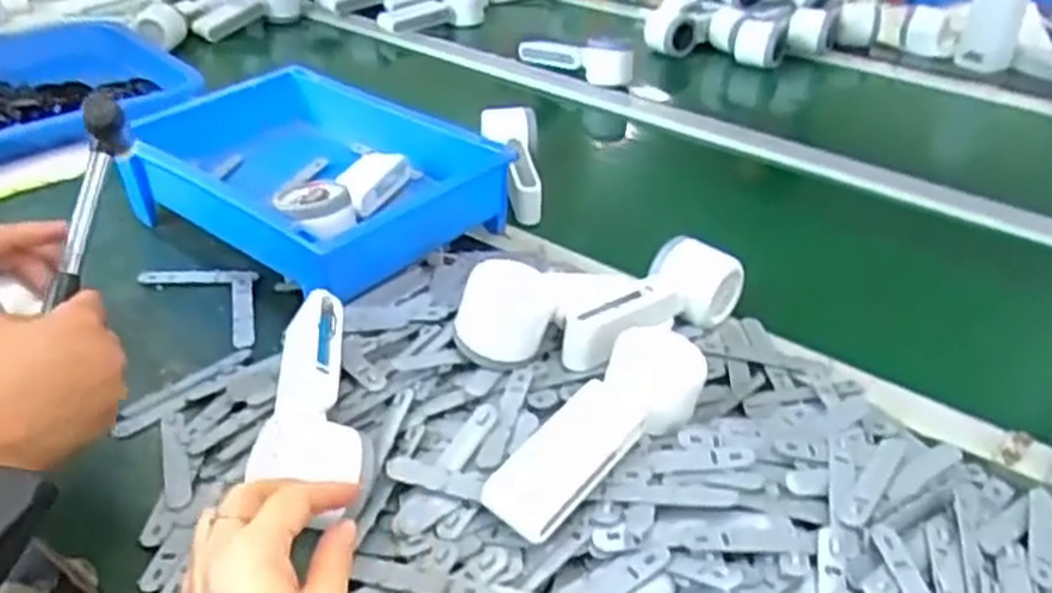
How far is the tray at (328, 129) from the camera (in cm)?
76.4
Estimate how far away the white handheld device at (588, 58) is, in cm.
112.3
